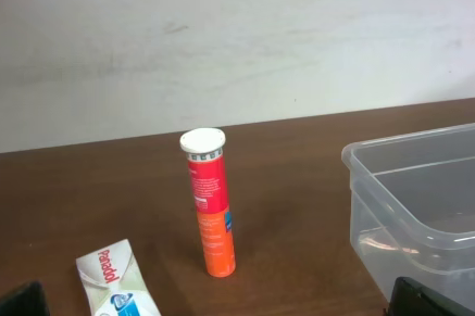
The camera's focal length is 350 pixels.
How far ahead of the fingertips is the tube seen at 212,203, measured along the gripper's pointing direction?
17.5 centimeters.
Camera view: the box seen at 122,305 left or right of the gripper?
Left.
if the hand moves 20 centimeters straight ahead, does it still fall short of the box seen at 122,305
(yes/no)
No.
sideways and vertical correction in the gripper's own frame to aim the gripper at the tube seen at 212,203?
Left: 0.7 centimeters / down: 7.5 centimeters.
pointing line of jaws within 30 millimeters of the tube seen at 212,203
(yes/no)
No.
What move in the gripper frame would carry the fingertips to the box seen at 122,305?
Left: 7.5 centimeters / down: 13.5 centimeters / forward: 12.4 centimeters.
